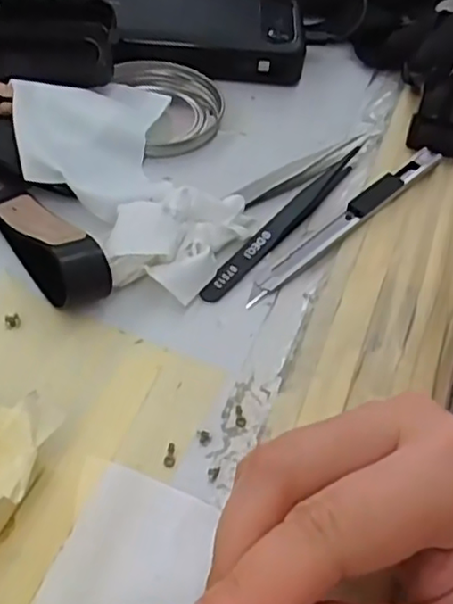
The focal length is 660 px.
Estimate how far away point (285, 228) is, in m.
0.312
